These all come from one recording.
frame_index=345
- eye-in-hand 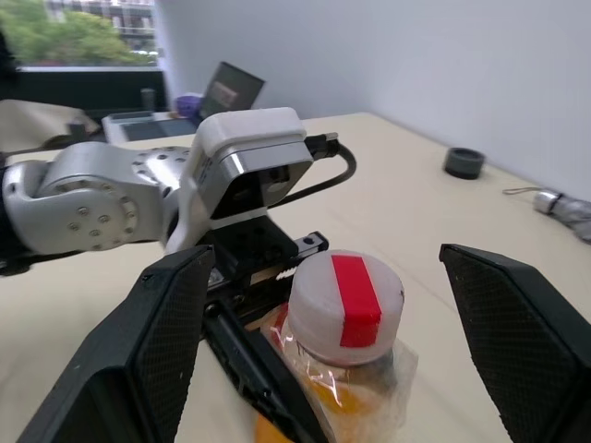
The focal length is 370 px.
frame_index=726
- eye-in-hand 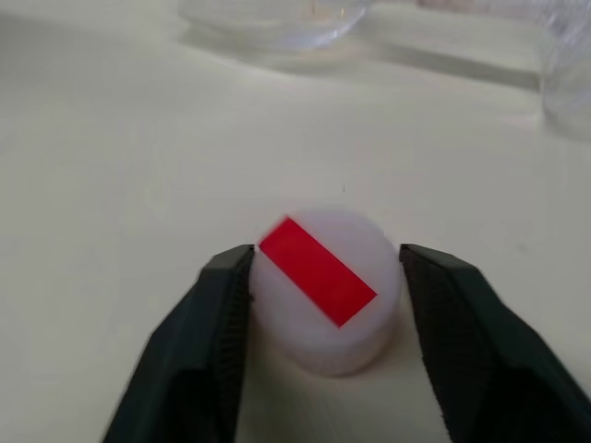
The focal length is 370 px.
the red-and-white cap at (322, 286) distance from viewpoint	0.085 m
